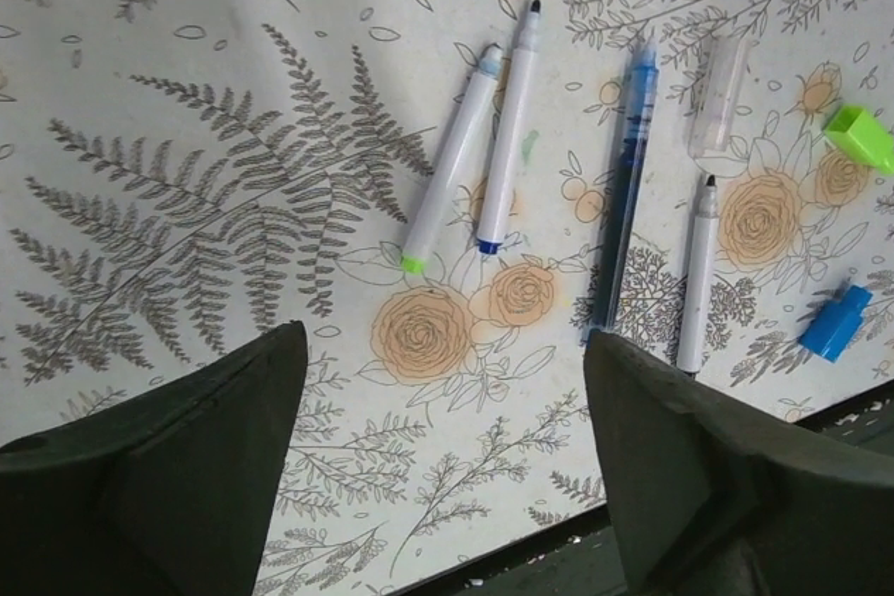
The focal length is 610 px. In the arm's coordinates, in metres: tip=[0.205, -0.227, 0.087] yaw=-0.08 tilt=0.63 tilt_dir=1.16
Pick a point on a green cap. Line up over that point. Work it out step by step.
Green cap: at (863, 137)
Spot straight below the gripper: (393, 264)
Offset right in the image ≈ 0.185 m
Offset up in the image ≈ 0.046 m
Image right, in the arm's axes = (cos(yaw), sin(yaw)) = (cos(-0.08), sin(-0.08)) = (0.997, -0.080)
Image up, in the arm's axes = (-sin(yaw), cos(yaw)) = (0.080, 0.997)
Move = offset right × image right + offset up × image up = 0.185 × (0.997, -0.080) + 0.046 × (0.080, 0.997) = (0.188, 0.031) m
Target = tip + move = (0.205, -0.227) + (0.188, 0.031) = (0.393, -0.196) m
Length of the move = √(0.188² + 0.031²) = 0.191 m
Lined up before moving (within 0.02 m)? 0.191 ≥ 0.02, so no
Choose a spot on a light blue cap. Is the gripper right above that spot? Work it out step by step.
Light blue cap: at (835, 322)
Spot straight below the gripper: (393, 264)
Offset right in the image ≈ 0.194 m
Offset up in the image ≈ -0.035 m
Image right, in the arm's axes = (cos(yaw), sin(yaw)) = (cos(-0.08), sin(-0.08)) = (0.997, -0.080)
Image up, in the arm's axes = (-sin(yaw), cos(yaw)) = (0.080, 0.997)
Move = offset right × image right + offset up × image up = 0.194 × (0.997, -0.080) + (-0.035) × (0.080, 0.997) = (0.191, -0.050) m
Target = tip + move = (0.205, -0.227) + (0.191, -0.050) = (0.396, -0.277) m
Length of the move = √(0.191² + (-0.050)²) = 0.197 m
Lined up (within 0.02 m)? 0.197 ≥ 0.02, so no
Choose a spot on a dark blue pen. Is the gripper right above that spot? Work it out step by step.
Dark blue pen: at (626, 185)
Spot straight below the gripper: (393, 264)
Offset right in the image ≈ 0.086 m
Offset up in the image ≈ 0.028 m
Image right, in the arm's axes = (cos(yaw), sin(yaw)) = (cos(-0.08), sin(-0.08)) = (0.997, -0.080)
Image up, in the arm's axes = (-sin(yaw), cos(yaw)) = (0.080, 0.997)
Move = offset right × image right + offset up × image up = 0.086 × (0.997, -0.080) + 0.028 × (0.080, 0.997) = (0.088, 0.021) m
Target = tip + move = (0.205, -0.227) + (0.088, 0.021) = (0.293, -0.206) m
Length of the move = √(0.088² + 0.021²) = 0.090 m
Lined up (within 0.02 m)? 0.090 ≥ 0.02, so no
